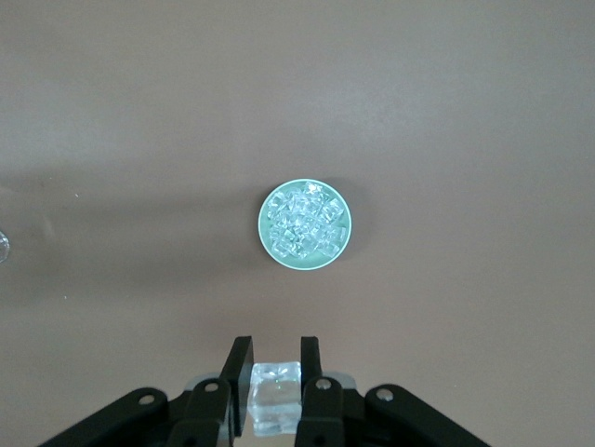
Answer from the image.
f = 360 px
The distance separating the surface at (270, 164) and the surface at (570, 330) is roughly fifty-seven centimetres.
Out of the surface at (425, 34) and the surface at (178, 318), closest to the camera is the surface at (425, 34).
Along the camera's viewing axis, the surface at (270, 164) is fifty-five centimetres out.
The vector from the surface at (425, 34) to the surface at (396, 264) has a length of thirty-four centimetres.
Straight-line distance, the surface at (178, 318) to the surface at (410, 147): forty-seven centimetres.
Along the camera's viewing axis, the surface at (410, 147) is fifty-four centimetres out.
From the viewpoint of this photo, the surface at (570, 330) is sixty centimetres away.
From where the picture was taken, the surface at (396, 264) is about fifty-eight centimetres away.
